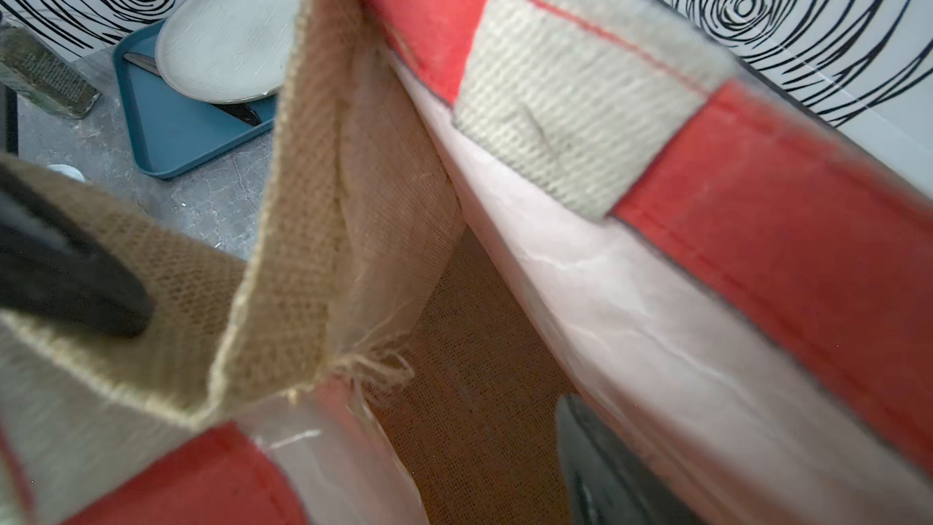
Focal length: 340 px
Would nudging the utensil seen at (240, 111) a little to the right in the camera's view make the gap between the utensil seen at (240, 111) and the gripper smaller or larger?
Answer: Smaller.
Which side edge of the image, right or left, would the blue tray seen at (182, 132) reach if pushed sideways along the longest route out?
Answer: Right.
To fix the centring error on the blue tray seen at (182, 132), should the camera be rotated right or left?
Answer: Left.
